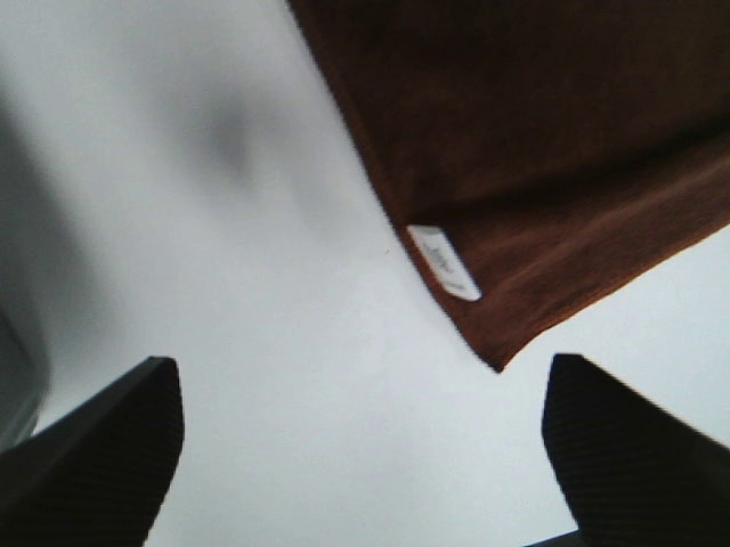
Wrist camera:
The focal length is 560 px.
For the tool tip to get to the white tag located at (431, 242), move it 2.7 cm right, 0.1 cm up and 9.2 cm forward.
Measured sideways from the fingers, the position of the dark brown towel located at (551, 131) is 6.7 cm right.
On the wrist cam picture, the dark brown towel located at (551, 131) is away from where the fingers aim, vertically, by 4.1 cm up.
The axial distance from the jaws to the dark brown towel located at (551, 131) is 9.5 cm.
